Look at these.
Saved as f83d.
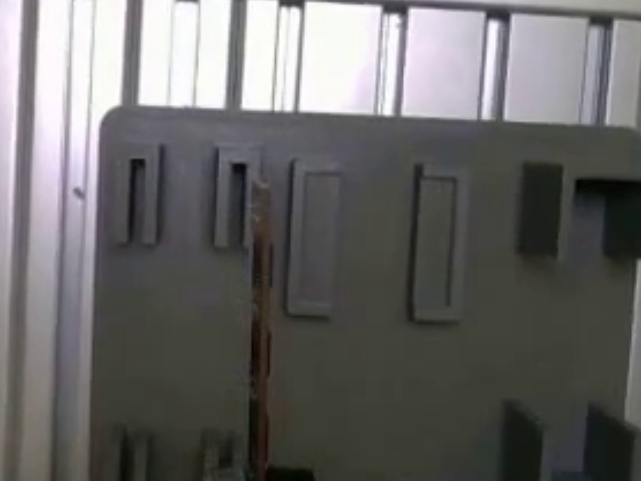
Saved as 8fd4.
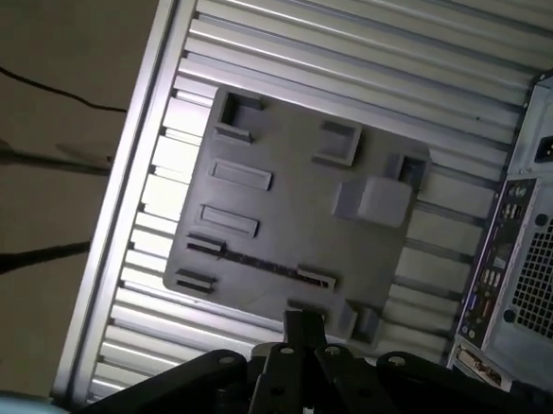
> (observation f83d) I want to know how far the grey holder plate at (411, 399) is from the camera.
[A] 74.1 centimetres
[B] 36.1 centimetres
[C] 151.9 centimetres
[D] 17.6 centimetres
[B] 36.1 centimetres
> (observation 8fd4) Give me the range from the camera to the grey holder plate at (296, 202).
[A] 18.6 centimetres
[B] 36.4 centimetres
[B] 36.4 centimetres
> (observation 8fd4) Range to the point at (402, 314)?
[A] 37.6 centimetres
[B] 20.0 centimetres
[A] 37.6 centimetres
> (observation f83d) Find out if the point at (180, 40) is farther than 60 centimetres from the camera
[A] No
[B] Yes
[A] No
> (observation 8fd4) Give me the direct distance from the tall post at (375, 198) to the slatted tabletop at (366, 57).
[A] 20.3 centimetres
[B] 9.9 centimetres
[A] 20.3 centimetres
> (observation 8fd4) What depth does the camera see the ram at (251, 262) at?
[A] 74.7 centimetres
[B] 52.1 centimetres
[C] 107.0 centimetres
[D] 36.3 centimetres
[D] 36.3 centimetres
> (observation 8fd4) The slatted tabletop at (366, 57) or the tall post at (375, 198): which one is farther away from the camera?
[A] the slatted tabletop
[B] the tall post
[A] the slatted tabletop
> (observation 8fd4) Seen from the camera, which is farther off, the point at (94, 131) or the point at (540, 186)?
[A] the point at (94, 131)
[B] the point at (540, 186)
[A] the point at (94, 131)
